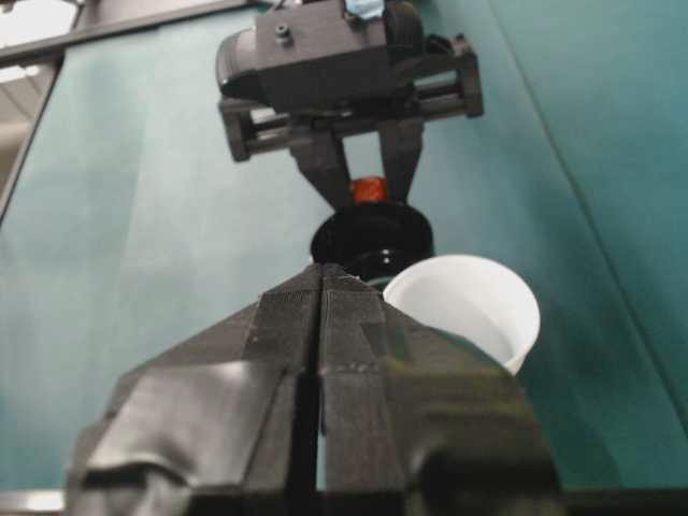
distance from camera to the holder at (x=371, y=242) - 44.0 cm
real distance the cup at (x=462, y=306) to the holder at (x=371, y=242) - 8.8 cm
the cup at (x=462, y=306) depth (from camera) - 37.9 cm
